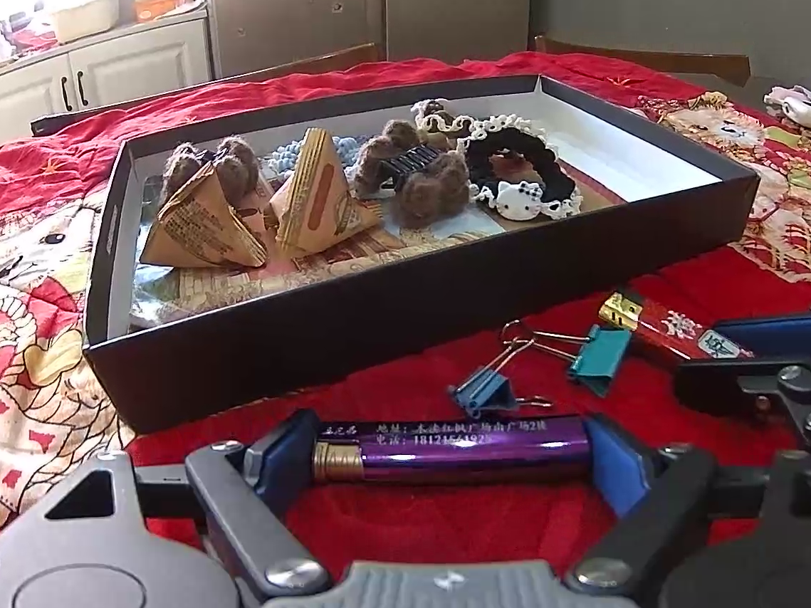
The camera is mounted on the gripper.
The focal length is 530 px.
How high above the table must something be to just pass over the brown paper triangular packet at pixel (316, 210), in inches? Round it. It reaches 2 inches.
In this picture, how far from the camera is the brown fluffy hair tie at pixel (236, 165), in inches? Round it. Approximately 10 inches.
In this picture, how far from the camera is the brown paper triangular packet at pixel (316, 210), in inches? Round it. About 9 inches from the camera.
